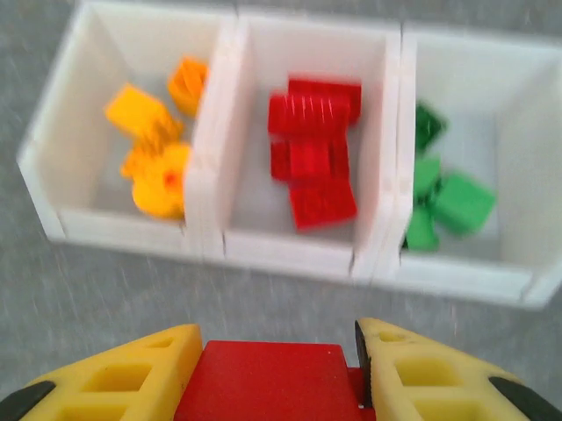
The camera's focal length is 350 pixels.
> teleop here, will the studs-up green brick @ (x=463, y=203) fit between the pads at 0.02 meters open? Write 1 for yes and 0 for no.
0
